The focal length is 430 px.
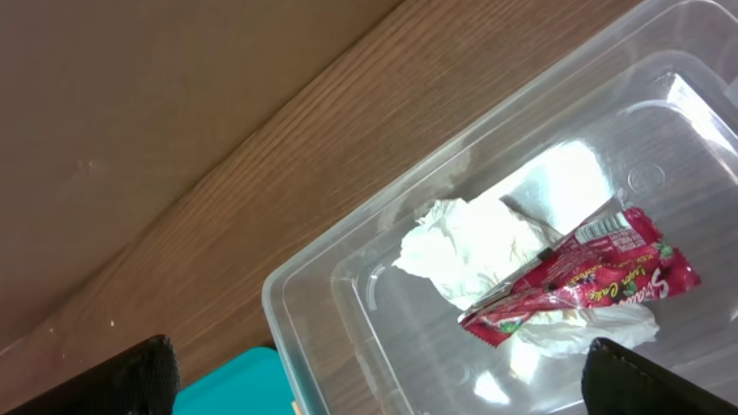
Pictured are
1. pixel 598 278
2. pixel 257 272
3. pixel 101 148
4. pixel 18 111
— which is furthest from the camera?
pixel 257 272

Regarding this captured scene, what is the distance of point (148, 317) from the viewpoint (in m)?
0.540

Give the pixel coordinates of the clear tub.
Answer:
[343, 312]

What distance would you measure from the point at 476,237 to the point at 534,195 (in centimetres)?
5.8

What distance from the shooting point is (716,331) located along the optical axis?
253 millimetres

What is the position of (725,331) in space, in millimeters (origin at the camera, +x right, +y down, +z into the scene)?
(216, 75, 251)

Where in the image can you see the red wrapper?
(579, 278)

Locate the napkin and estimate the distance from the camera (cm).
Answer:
(467, 244), 29.9 cm

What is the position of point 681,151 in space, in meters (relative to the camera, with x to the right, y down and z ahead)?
(0.201, -0.036, 0.267)

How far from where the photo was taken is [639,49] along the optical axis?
0.233 m

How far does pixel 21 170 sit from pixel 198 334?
0.239 metres

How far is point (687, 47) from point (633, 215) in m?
0.107

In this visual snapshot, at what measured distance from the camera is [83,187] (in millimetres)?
426

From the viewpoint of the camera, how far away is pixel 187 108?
1.270 feet

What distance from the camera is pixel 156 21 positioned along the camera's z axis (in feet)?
0.974

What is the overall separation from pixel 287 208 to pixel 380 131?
0.127m

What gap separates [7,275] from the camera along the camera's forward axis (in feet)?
1.684

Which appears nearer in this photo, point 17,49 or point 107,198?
point 17,49

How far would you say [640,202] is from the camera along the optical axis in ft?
0.909

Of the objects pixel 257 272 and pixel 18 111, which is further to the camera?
pixel 257 272
